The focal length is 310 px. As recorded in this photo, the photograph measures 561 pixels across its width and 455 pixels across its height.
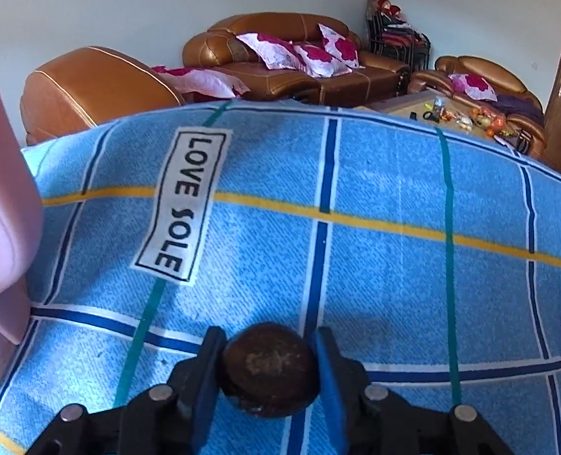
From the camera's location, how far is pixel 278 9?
2.284 meters

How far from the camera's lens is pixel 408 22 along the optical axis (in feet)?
9.988

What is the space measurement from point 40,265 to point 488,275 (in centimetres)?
28.6

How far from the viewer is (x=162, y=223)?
161 millimetres

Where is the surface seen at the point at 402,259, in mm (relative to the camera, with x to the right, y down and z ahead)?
(66, 16, 155)

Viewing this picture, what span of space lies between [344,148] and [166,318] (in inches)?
5.47

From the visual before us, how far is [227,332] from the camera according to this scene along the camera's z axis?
13.4 centimetres

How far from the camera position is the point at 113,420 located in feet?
0.210

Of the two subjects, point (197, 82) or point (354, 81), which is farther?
point (354, 81)

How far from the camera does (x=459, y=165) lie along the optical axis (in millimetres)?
178

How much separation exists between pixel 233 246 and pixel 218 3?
253.9 centimetres

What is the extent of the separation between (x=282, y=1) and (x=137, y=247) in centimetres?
301.7

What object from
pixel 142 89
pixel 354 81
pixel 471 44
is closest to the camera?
pixel 142 89

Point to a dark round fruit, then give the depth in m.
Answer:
(270,369), 0.093 m

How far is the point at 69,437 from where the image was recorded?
4.7 cm

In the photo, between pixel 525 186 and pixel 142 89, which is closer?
pixel 525 186

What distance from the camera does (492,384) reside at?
0.116m

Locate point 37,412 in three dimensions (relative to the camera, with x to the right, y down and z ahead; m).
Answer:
(-0.113, 0.082, 0.086)
